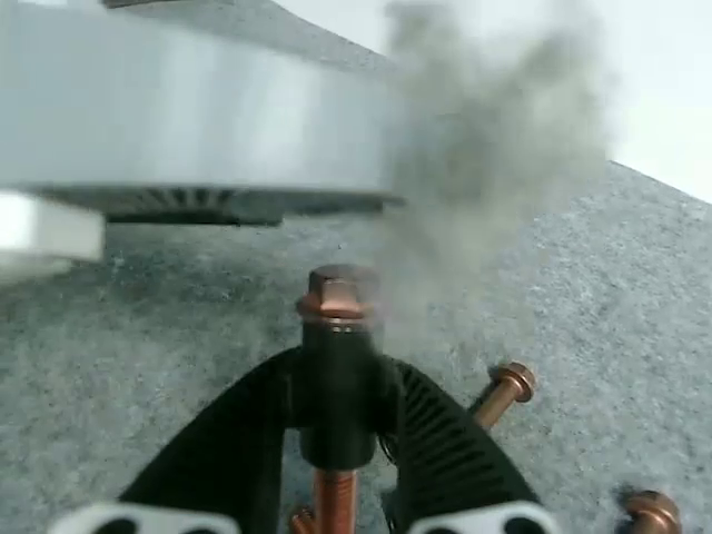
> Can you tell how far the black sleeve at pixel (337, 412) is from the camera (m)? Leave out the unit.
0.112
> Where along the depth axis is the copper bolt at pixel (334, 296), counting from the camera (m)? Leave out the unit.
0.111
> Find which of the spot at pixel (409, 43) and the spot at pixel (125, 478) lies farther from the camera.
spot at pixel (409, 43)
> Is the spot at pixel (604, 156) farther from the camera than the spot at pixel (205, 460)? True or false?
true
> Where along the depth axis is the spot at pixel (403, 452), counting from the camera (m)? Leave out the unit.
0.091
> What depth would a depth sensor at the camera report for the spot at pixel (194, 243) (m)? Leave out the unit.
0.285
